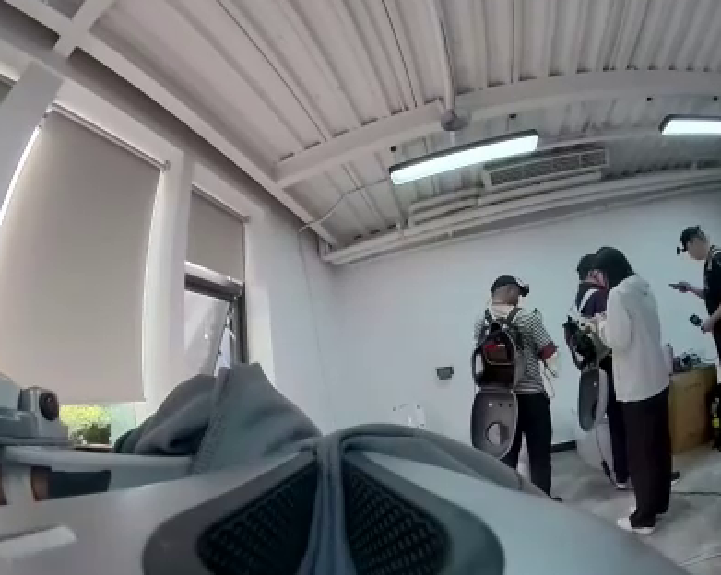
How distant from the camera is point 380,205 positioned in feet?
10.033

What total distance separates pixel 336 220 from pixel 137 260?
2238mm

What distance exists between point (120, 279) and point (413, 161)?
2045mm

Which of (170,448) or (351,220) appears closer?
(170,448)

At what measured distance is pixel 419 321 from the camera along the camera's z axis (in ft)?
10.179

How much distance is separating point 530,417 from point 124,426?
2.396m

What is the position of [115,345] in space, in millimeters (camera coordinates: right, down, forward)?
(-1151, 251, 1010)

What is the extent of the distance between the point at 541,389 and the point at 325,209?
99.88 inches

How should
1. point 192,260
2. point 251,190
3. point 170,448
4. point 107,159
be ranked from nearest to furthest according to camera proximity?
point 170,448
point 107,159
point 192,260
point 251,190

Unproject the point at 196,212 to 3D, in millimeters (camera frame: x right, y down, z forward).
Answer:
(-1141, -550, 1758)

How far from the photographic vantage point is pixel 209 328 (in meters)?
1.867

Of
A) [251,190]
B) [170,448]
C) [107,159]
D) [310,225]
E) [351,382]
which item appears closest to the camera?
[170,448]

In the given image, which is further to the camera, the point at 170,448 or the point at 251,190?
the point at 251,190

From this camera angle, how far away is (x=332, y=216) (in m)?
3.101

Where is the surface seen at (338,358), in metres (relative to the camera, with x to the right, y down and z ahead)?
(-0.240, 0.784, 3.001)

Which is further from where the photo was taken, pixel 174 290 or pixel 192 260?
pixel 192 260

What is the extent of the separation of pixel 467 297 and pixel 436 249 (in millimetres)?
671

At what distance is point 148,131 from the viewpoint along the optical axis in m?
1.237

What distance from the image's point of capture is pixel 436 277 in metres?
3.180

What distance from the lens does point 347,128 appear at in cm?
199.2

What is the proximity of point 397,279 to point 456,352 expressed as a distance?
108.2cm

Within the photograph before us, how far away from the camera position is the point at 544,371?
1709 millimetres

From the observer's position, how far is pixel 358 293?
3403 mm
